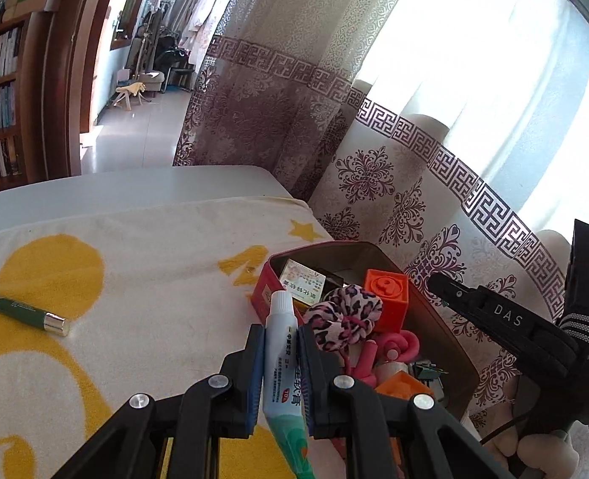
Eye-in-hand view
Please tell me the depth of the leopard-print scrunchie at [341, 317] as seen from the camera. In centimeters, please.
It's 21.8 cm away.
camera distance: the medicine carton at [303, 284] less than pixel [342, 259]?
yes
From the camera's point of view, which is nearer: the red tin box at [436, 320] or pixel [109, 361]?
Pixel [109, 361] sits closer.
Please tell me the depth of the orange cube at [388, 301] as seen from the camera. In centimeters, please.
I'd estimate 25.7 cm.
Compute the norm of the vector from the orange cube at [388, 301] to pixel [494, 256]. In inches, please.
Around 6.4 in, point to point.
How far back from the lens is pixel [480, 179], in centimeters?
The depth is 27.2 cm.
